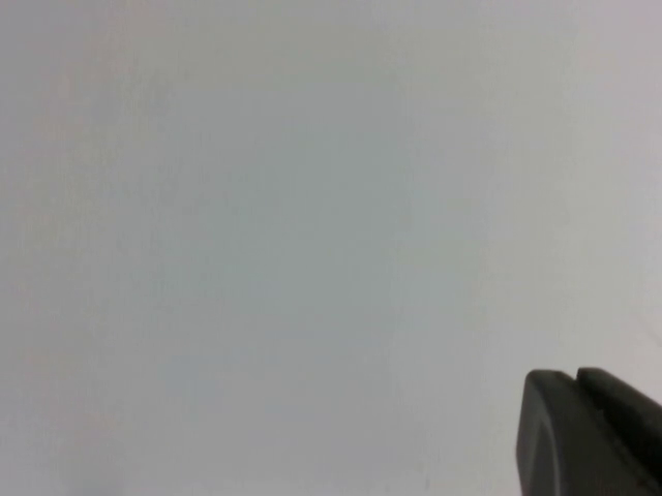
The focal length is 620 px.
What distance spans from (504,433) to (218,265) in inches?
12.96

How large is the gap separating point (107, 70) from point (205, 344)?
26.5 centimetres

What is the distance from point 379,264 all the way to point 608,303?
0.225 meters

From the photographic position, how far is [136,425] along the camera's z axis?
0.617 m

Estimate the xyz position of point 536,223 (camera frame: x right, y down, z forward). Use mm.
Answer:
(196, -31, 588)

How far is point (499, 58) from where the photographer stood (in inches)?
22.01

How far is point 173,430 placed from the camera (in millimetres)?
619

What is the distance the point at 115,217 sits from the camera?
580 mm

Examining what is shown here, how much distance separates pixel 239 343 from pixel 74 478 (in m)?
0.217

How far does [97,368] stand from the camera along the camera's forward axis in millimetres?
607

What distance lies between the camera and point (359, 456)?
62.9cm

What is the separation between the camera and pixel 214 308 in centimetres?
59.7

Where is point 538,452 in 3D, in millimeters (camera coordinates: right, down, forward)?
(35, 32, 103)

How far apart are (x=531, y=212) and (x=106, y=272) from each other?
1.320 ft

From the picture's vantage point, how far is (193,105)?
0.562 metres

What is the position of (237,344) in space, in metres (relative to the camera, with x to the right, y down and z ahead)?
(-0.087, 0.086, 0.604)

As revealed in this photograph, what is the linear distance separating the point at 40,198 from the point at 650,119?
55.9 centimetres

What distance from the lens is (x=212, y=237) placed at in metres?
0.584
